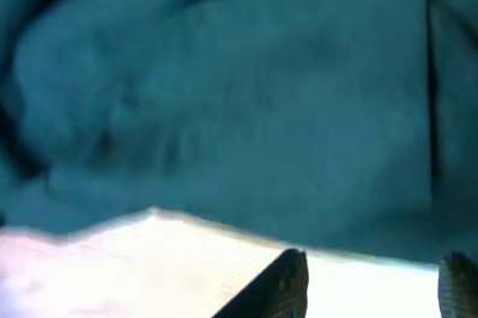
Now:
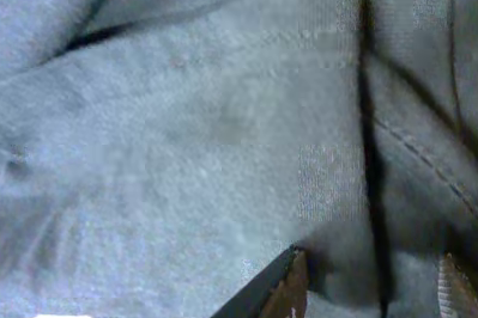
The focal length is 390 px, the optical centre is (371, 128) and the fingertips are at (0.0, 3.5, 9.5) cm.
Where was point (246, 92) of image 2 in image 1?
[338, 29]
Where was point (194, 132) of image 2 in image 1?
[295, 58]
